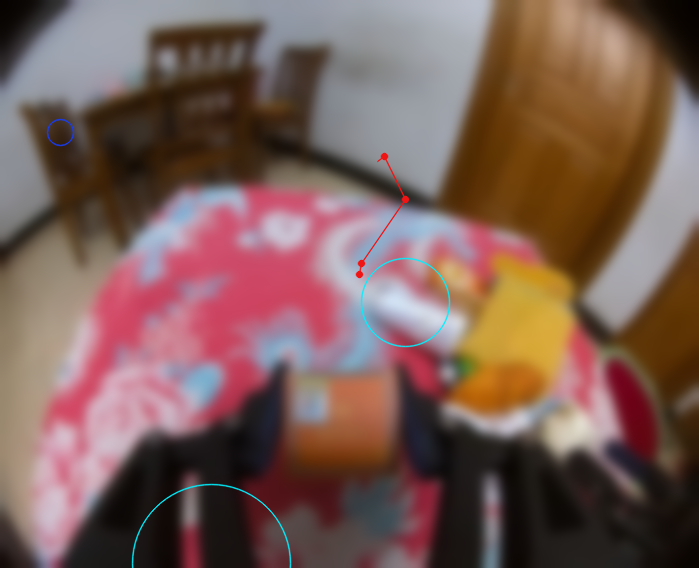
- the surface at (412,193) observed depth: 146.6cm
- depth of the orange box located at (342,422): 8.9cm
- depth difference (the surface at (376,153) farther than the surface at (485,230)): 108.9cm
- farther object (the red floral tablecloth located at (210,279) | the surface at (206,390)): The red floral tablecloth located at (210,279)
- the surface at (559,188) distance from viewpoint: 101.9cm
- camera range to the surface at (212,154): 83.9cm
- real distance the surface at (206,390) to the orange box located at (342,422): 11.4cm
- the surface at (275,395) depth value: 8.9cm
